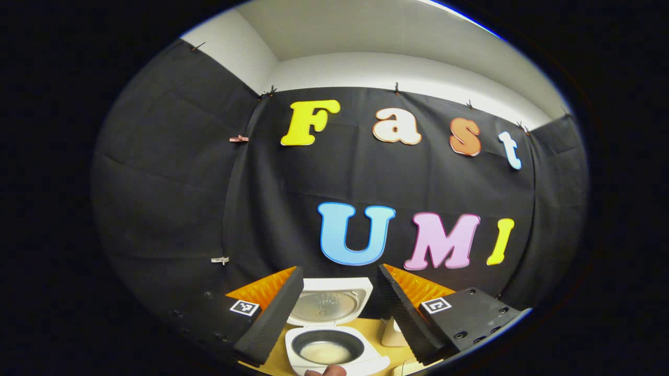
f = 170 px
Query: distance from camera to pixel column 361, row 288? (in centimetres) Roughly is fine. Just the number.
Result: 34
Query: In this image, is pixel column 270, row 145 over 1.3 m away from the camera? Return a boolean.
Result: false
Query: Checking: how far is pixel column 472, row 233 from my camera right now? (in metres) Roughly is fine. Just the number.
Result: 0.56
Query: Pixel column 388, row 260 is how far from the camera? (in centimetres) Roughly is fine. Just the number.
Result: 65
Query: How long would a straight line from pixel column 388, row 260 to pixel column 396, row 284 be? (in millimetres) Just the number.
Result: 632
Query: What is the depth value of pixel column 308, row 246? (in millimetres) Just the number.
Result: 709
